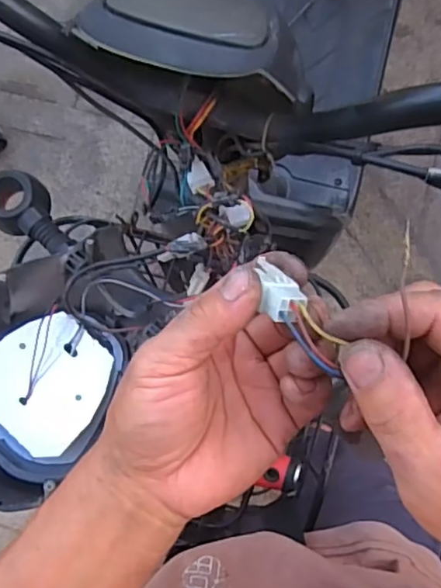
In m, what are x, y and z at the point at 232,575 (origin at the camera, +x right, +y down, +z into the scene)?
(0.008, 0.181, 0.385)

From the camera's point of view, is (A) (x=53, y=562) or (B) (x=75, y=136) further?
(B) (x=75, y=136)

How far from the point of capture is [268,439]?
0.278 m

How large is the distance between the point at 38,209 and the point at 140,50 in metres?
0.187

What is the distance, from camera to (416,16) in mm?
1168

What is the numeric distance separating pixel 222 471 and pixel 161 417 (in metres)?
0.043

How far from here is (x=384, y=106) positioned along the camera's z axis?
0.342 m

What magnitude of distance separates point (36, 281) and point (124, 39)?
0.683 ft

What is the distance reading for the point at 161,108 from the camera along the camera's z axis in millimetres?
437

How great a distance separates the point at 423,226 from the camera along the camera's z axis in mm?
1178

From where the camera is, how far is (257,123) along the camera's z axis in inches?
16.58

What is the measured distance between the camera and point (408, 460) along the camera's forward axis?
8.40 inches

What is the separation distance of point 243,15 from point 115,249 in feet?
0.709

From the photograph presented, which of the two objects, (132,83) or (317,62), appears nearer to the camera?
(132,83)

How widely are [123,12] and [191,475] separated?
10.88 inches

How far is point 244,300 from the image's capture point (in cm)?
24.8

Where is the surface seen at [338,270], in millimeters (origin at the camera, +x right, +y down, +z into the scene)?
(232, -47, 1188)

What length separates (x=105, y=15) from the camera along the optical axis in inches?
14.51

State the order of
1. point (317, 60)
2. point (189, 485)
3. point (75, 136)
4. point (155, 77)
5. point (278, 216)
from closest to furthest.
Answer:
point (189, 485), point (155, 77), point (278, 216), point (317, 60), point (75, 136)

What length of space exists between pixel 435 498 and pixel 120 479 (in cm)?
13.2

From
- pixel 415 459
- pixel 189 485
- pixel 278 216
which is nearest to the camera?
pixel 415 459

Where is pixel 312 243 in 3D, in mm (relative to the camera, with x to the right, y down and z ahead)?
(103, -56, 675)

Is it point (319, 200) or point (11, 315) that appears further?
point (319, 200)
